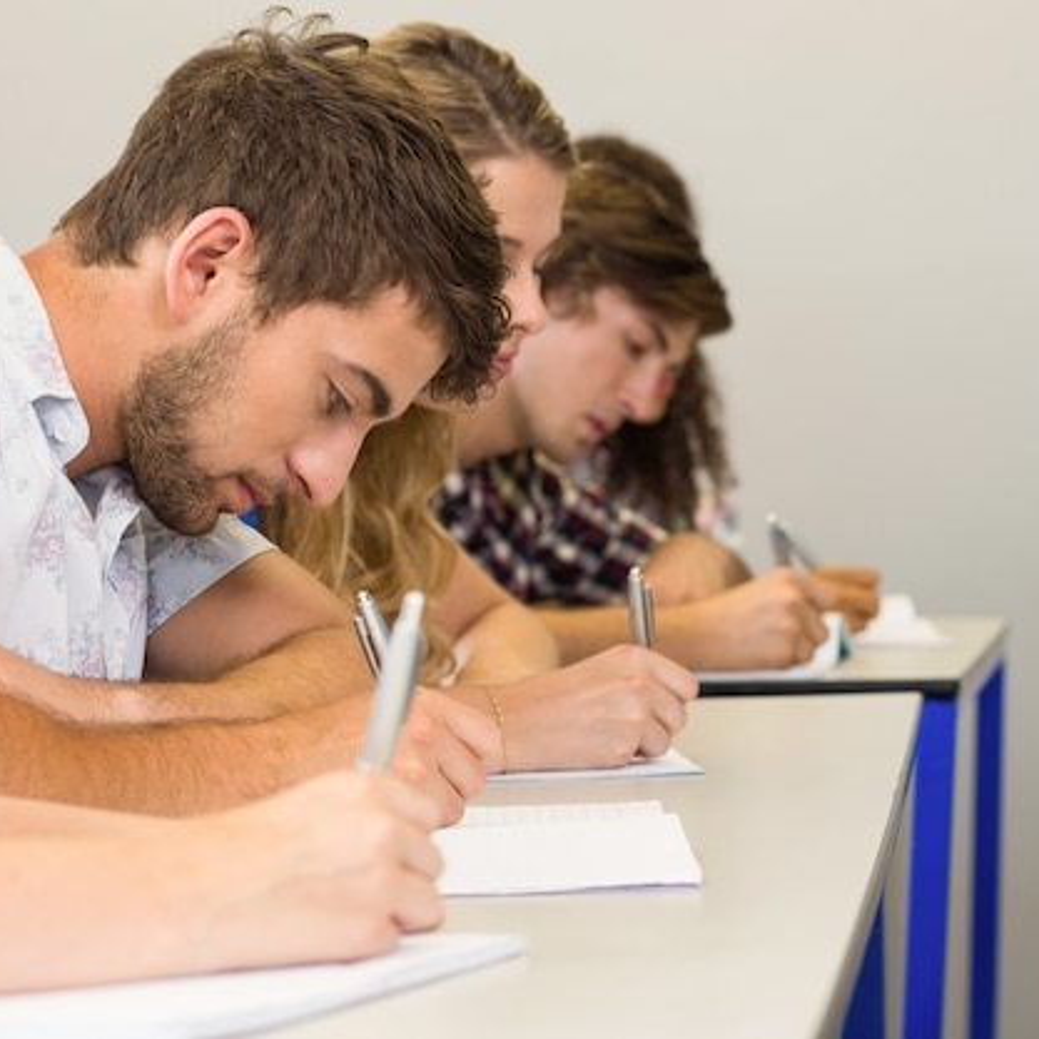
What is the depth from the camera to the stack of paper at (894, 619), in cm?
287.5
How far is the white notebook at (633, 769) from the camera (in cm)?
157.8
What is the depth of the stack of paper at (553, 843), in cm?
116.7
